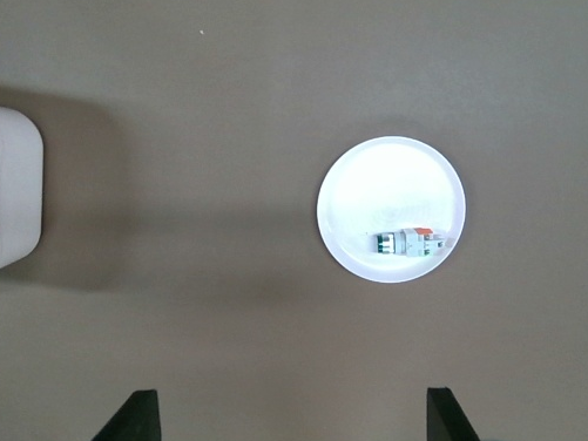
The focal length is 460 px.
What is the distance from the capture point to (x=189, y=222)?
60.8 cm

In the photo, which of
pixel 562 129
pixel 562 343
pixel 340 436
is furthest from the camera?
pixel 340 436

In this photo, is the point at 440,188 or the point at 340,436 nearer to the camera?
the point at 440,188

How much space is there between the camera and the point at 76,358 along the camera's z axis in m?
0.655

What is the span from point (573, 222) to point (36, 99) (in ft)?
2.317

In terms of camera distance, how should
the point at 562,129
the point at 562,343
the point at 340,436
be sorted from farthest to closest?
the point at 340,436, the point at 562,343, the point at 562,129

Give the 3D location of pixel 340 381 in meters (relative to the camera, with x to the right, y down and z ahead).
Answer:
(0.066, 0.225, 0.625)

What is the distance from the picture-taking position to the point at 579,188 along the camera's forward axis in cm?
55.4

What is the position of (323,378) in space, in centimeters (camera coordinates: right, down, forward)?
(4.1, 22.0, 62.6)

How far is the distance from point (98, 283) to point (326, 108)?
0.388 m

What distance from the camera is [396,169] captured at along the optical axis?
0.568m

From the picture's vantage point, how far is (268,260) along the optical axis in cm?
60.7

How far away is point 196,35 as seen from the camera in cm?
56.9

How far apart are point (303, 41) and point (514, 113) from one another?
0.904ft

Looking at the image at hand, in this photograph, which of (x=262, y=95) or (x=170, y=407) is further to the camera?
(x=170, y=407)

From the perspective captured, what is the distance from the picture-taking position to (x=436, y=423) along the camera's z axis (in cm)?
13.5

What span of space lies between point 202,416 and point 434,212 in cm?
43.4

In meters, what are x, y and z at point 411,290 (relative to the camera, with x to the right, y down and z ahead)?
(0.156, 0.093, 0.595)

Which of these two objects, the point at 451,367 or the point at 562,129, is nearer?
the point at 562,129

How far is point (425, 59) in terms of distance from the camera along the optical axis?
1.797 ft

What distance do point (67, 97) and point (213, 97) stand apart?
0.187 meters

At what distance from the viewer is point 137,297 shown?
0.632 metres

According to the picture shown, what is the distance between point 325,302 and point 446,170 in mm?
233
